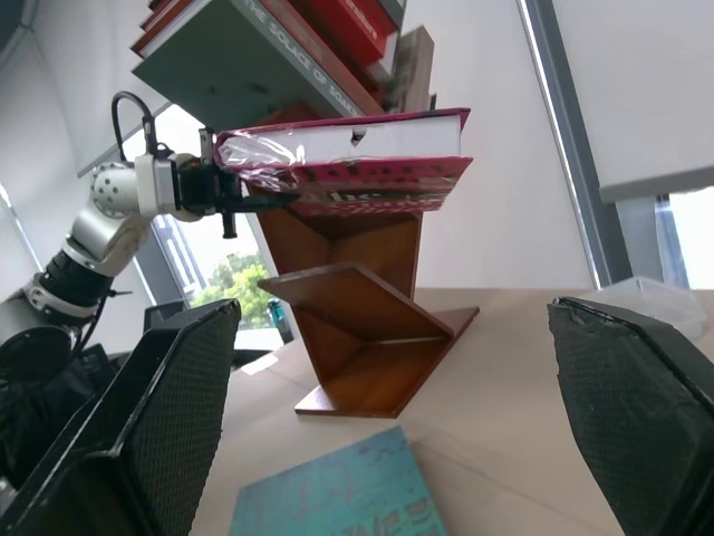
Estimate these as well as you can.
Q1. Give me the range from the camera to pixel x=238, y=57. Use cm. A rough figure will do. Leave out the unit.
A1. 39

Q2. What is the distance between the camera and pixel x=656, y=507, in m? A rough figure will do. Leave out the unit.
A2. 0.06

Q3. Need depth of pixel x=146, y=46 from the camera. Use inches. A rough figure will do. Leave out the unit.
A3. 16

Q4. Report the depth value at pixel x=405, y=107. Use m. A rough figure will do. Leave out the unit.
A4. 0.54

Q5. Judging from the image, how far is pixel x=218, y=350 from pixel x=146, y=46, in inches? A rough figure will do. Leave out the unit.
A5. 17

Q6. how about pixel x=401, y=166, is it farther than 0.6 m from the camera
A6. no

